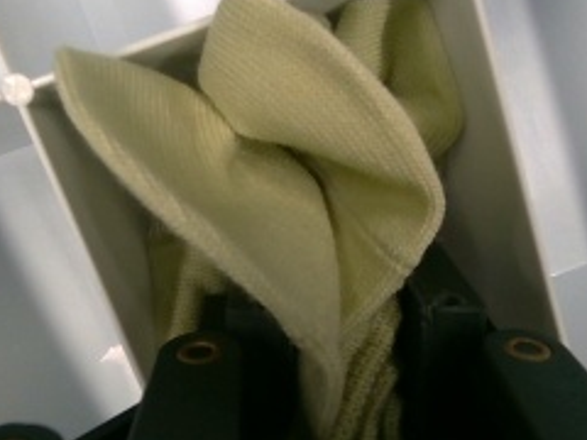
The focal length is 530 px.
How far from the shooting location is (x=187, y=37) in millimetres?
60

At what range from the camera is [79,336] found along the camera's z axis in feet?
0.416

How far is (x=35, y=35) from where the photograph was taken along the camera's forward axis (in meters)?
0.115

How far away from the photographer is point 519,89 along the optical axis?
0.124 metres

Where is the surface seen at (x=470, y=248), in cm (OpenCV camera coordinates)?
(2.9, 0.5, 8.6)

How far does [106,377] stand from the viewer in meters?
0.130

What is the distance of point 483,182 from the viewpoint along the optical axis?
77 mm

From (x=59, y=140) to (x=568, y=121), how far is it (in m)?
0.113

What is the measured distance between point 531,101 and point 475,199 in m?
0.057

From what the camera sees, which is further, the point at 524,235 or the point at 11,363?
the point at 11,363

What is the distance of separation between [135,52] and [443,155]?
4.8cm

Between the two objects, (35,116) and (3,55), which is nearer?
(35,116)

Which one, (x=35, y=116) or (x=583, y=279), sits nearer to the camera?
(x=35, y=116)

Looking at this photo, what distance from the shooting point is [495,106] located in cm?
7.4

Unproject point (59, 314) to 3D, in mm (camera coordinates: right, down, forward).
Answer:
(-55, 22, 125)

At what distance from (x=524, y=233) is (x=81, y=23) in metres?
0.099

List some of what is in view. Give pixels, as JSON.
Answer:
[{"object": "cloth", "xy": [287, 179]}]

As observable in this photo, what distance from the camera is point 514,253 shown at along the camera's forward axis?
0.274ft
